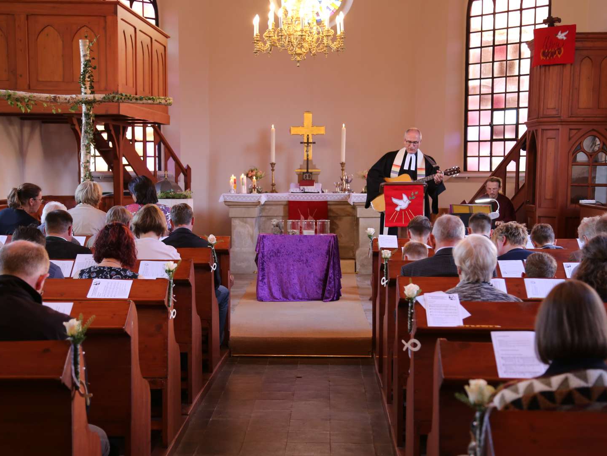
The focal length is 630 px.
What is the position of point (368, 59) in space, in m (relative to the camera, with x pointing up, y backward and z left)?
(3.20, -12.02, -1.24)

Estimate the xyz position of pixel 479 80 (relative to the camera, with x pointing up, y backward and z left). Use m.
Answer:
(2.67, -11.44, -3.20)

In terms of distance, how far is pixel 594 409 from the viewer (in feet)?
5.61

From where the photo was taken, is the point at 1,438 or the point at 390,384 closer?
the point at 1,438

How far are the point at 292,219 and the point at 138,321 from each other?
6539mm

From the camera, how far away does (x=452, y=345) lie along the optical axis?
7.35ft

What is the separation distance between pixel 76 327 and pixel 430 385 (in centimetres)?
168

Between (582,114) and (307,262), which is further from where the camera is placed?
(582,114)

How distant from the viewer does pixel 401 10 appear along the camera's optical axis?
38.7 ft

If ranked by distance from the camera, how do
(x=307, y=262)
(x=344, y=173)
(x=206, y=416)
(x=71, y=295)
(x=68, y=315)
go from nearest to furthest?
1. (x=68, y=315)
2. (x=71, y=295)
3. (x=206, y=416)
4. (x=307, y=262)
5. (x=344, y=173)

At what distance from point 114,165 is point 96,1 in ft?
7.61

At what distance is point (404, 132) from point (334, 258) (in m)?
5.83

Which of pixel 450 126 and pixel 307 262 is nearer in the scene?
pixel 307 262

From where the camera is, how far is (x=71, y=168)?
1098 cm

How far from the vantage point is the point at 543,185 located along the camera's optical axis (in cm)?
883

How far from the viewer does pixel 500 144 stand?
1144cm

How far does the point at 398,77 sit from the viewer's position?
12.0m

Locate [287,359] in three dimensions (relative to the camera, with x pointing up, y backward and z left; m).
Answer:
(-1.13, -5.41, 0.14)

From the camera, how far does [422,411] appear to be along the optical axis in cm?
302

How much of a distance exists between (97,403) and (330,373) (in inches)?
97.8

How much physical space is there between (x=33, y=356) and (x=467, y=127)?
10496 millimetres

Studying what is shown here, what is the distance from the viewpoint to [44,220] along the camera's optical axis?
501cm

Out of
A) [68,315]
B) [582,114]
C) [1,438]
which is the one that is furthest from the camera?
[582,114]
